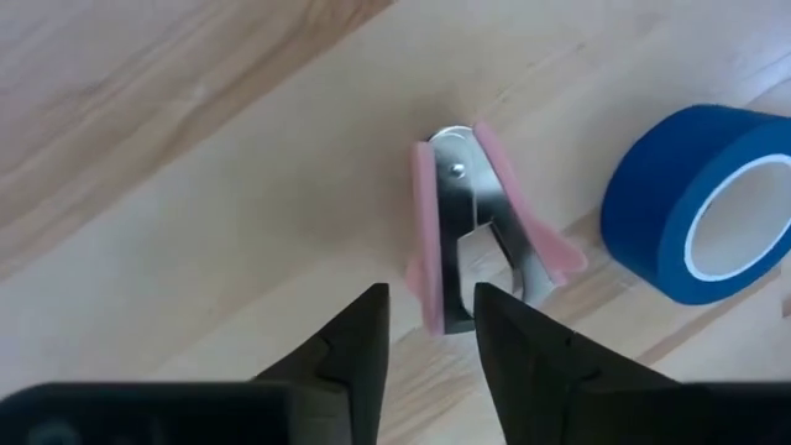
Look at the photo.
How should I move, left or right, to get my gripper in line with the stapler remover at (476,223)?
That's right.
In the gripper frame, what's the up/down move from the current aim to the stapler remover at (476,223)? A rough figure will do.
That's 2cm up, gripper frame.
